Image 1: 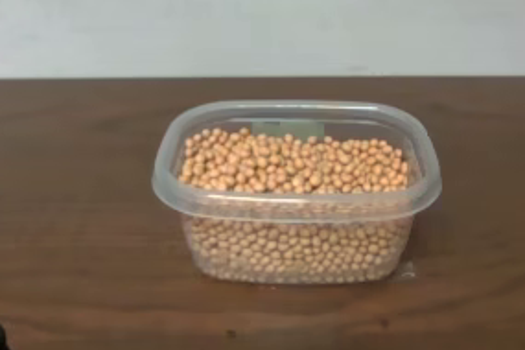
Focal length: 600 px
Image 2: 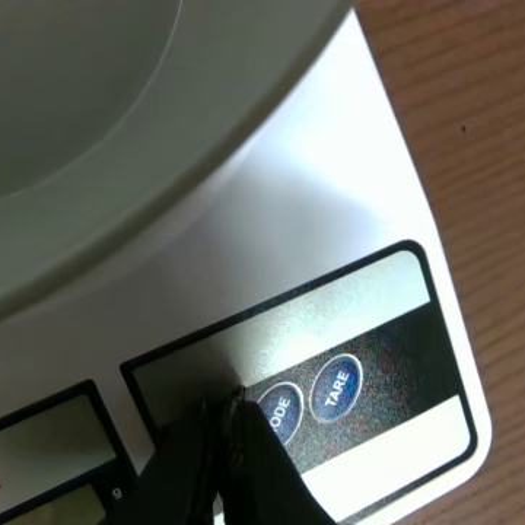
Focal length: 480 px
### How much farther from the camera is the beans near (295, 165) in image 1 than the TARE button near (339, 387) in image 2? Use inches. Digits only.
10.8

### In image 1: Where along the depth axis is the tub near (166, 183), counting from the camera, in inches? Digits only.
12.5

